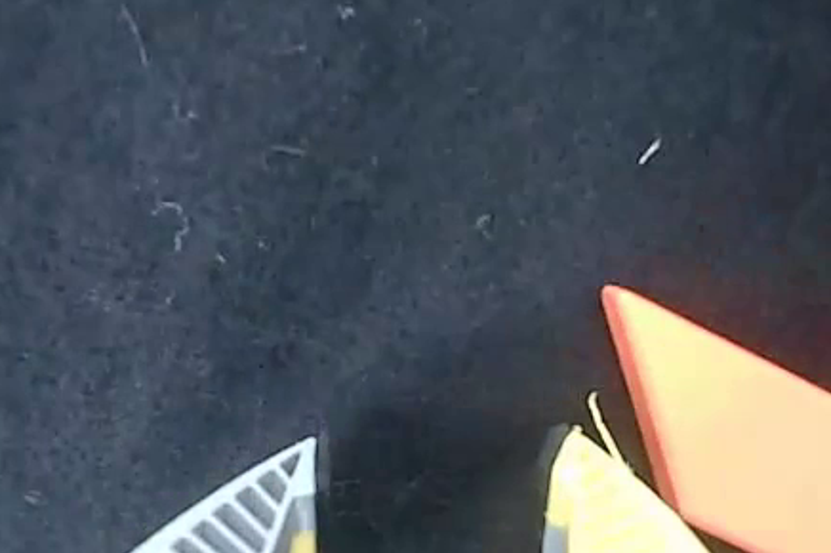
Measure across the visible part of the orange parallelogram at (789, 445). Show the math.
Physical size ≈ 2.6 cm
Opposite edges: (738, 547), (819, 387)
Size in pixels = √((819 − 738)² + (547 − 387)²) = 179 px
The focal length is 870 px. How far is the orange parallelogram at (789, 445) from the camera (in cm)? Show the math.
Distance = focal length × physical size ÷ size in pixels = 870 × 2.6 ÷ 179 = 12.6 cm
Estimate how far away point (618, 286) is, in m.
0.125
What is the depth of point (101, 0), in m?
0.117
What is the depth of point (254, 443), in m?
0.127
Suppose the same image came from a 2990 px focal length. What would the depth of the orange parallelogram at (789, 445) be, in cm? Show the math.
Distance = focal length × physical size ÷ size in pixels = 2990 × 2.6 ÷ 179 = 43.4 cm
